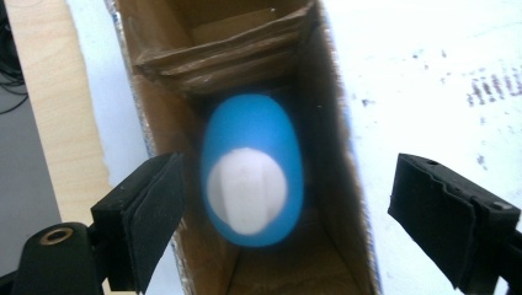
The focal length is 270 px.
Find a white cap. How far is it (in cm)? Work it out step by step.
Pixel: (246, 189)
Edges: (218, 161), (275, 217)
Span in the image = sqrt((275 - 218)^2 + (217 - 161)^2) = 80 px
Physical span ≈ 3.2 cm
Distance from the camera = focal length * physical span / span in the image = 270 * 3.2 / 80 = 10.8 cm
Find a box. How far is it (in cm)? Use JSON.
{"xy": [211, 51], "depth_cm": 15.5}
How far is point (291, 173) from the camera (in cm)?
12.4
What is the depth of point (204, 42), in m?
0.298
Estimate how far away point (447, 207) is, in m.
0.071
